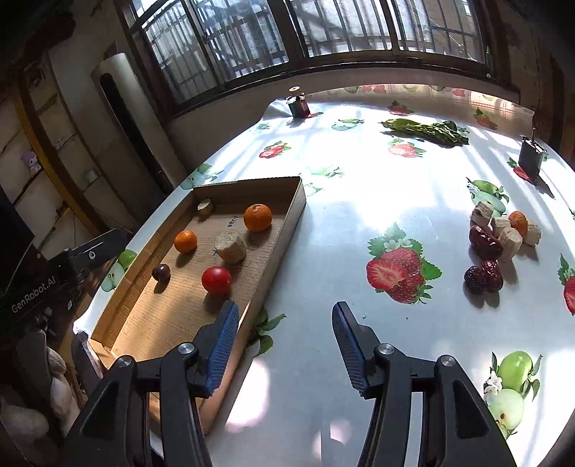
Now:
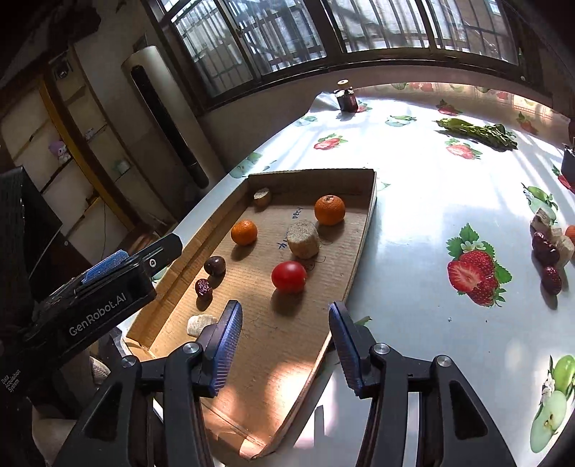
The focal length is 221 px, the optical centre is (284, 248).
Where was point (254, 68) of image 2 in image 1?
[219, 75]
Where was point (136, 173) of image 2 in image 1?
[103, 182]
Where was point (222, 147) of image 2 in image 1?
[186, 154]
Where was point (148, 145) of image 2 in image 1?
[115, 154]
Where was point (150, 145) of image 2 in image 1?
[116, 154]
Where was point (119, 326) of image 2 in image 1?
[83, 329]
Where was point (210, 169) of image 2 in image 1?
[174, 176]
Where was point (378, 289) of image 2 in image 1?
[295, 288]
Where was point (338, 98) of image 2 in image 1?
[289, 105]
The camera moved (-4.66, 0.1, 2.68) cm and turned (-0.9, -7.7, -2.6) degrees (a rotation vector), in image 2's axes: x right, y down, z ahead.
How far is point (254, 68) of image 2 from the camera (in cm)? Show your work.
Same point in image 1: (219, 75)
Lens distortion: too large to triangulate
Depth ≈ 123.9 cm
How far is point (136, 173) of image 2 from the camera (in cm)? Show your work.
Same point in image 1: (103, 182)
Lens distortion: too large to triangulate
Depth ≈ 151.2 cm
